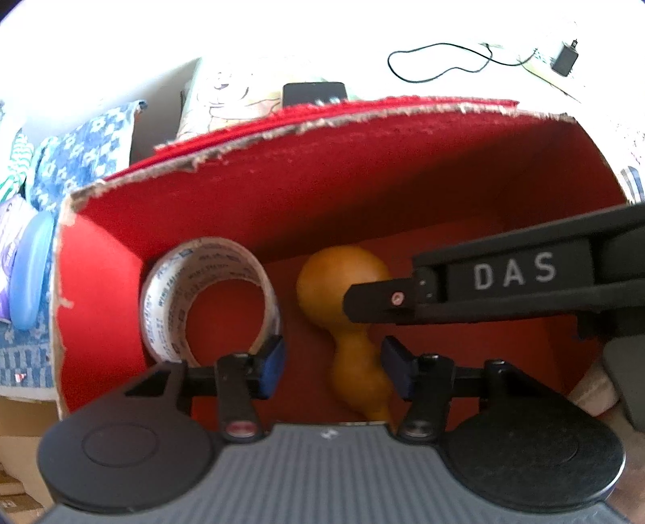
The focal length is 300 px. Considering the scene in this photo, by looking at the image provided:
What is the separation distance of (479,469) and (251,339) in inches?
6.76

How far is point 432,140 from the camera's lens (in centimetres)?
13.4

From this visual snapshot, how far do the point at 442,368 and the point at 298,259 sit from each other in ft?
0.471

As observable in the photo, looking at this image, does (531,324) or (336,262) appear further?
(531,324)

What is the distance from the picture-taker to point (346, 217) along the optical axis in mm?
184

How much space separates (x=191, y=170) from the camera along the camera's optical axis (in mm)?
108

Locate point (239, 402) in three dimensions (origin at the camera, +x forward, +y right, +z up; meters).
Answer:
(0.071, -0.025, -0.036)

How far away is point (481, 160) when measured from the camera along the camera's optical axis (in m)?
0.159

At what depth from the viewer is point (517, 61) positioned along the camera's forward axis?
38.2 centimetres

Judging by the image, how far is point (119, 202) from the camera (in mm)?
106

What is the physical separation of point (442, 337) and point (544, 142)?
0.155 metres

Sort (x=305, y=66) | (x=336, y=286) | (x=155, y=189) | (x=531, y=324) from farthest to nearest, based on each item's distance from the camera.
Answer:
(x=305, y=66)
(x=531, y=324)
(x=336, y=286)
(x=155, y=189)

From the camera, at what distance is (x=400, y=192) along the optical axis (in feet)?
0.565

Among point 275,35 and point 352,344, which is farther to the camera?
point 275,35

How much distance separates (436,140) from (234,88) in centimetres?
28.7

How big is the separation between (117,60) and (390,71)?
43.1cm

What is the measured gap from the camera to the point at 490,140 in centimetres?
14.3

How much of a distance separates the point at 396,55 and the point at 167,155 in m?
0.393

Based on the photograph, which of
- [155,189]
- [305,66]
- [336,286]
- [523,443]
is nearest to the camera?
[523,443]

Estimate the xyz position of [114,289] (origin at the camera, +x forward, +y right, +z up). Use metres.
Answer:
(0.119, -0.108, -0.011)

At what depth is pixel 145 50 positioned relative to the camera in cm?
30.5

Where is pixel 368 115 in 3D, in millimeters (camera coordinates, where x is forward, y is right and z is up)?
(111, 14, 62)
